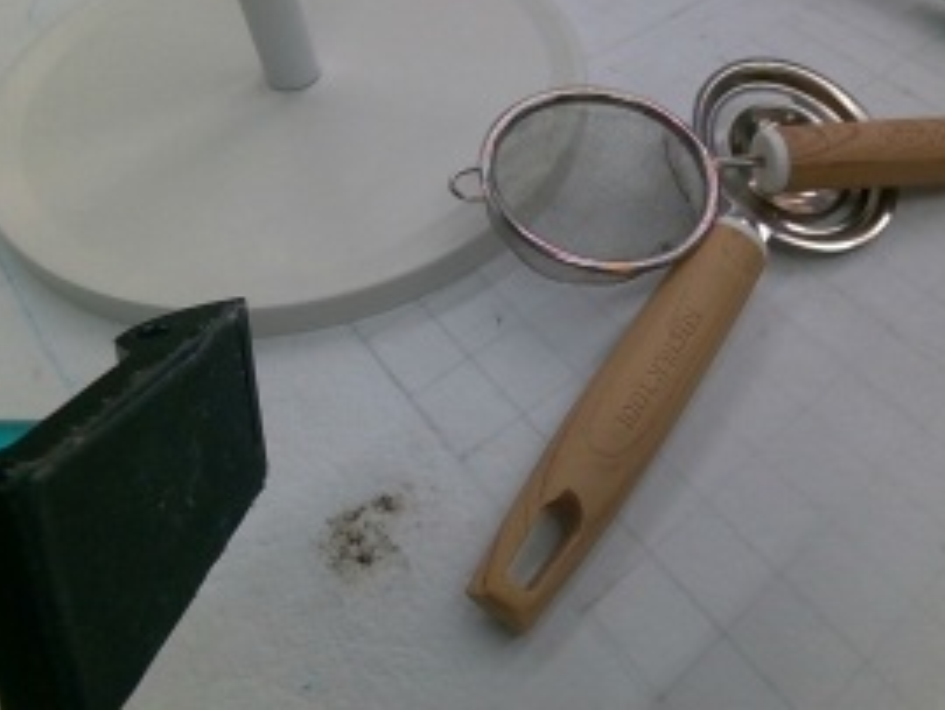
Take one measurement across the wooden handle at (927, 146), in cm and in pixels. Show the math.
Physical size ≈ 2.0 cm
Endpoints: (926, 119), (929, 182)
Size in the image = sqrt((929 - 926)^2 + (182 - 119)^2) = 63 px
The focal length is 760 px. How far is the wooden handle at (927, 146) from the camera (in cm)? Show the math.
Depth = focal length * physical size / size in the image = 760 * 2.0 / 63 = 24.1 cm
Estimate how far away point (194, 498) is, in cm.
7.7
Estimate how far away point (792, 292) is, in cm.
22.4
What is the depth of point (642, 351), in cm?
18.9
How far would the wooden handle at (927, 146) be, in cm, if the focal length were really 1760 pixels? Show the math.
Depth = focal length * physical size / size in the image = 1760 * 2.0 / 63 = 55.9 cm
